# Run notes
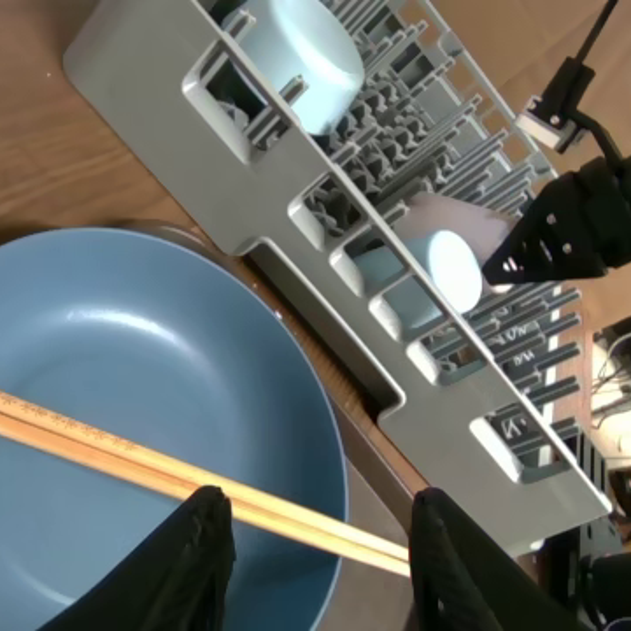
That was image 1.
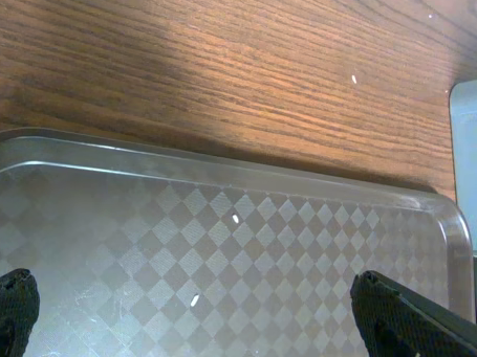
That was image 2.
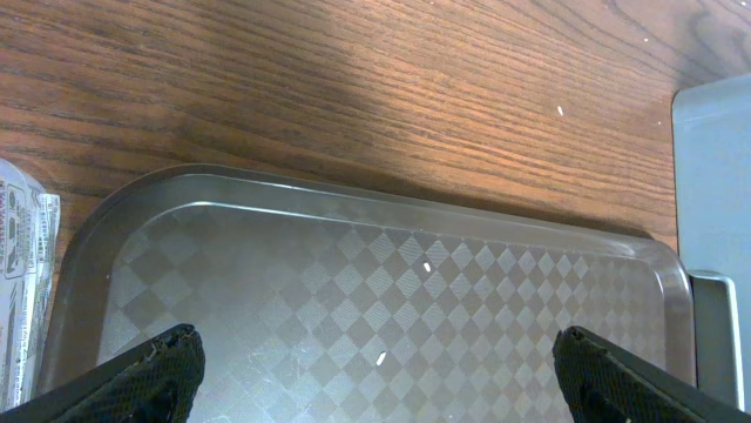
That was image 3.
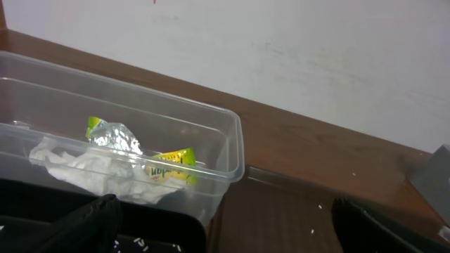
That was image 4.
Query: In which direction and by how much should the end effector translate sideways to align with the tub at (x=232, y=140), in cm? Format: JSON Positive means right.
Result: {"right_cm": 0.7}
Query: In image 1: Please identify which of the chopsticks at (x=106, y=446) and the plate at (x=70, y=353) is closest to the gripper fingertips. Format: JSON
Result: {"estimate": "chopsticks"}
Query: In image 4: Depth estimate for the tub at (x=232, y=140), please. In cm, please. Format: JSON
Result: {"estimate_cm": 28.2}
